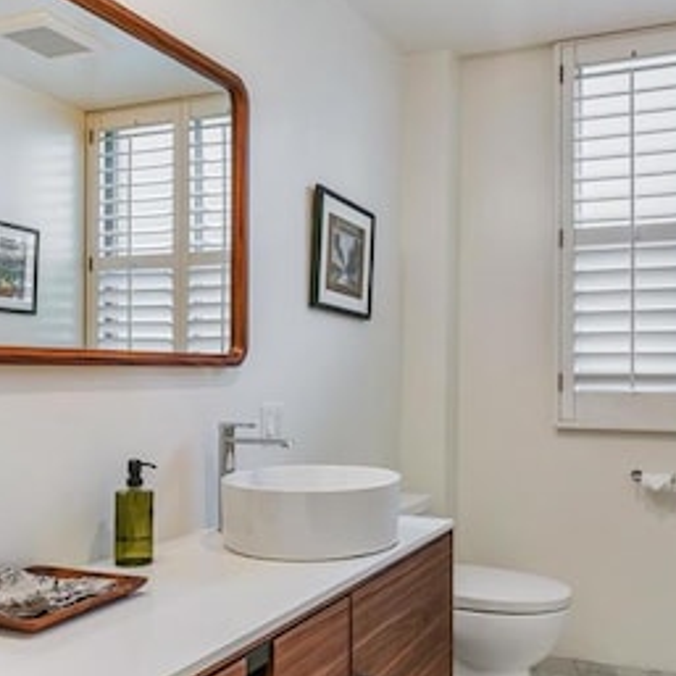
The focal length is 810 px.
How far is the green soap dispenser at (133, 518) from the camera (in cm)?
155.3
